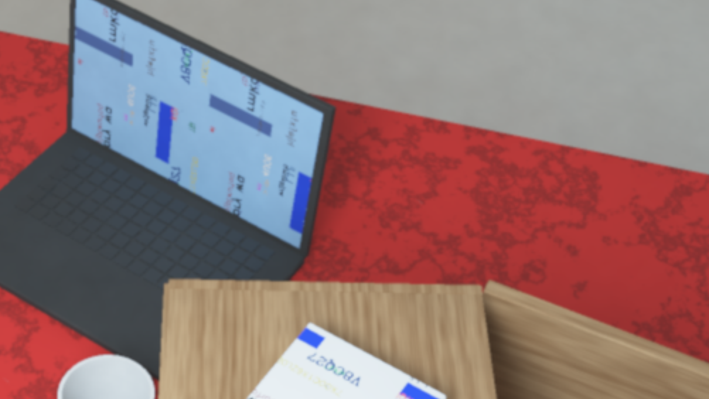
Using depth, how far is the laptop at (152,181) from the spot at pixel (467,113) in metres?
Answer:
1.44 m
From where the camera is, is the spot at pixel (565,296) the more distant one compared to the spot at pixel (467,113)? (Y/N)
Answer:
N
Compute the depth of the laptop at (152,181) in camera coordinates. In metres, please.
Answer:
1.58 m
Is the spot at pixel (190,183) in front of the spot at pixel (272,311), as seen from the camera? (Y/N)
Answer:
N
